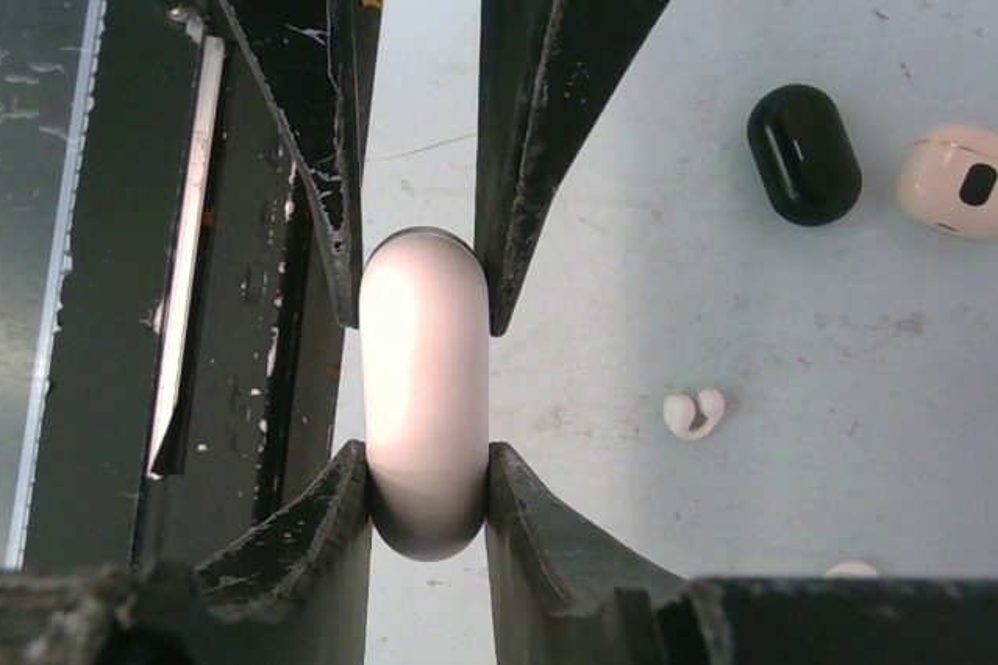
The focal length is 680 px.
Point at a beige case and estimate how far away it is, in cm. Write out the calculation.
Position in the image: (958, 147)
Edges: (949, 232), (988, 132)
Span in pixels = √((988 − 949)² + (232 − 132)²) = 107 px
True span ≈ 4.6 cm
Depth = focal length × true span ÷ span in pixels = 680 × 4.6 ÷ 107 = 29.2 cm
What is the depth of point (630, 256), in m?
0.326
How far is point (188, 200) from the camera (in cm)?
35.0
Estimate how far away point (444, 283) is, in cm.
11.7
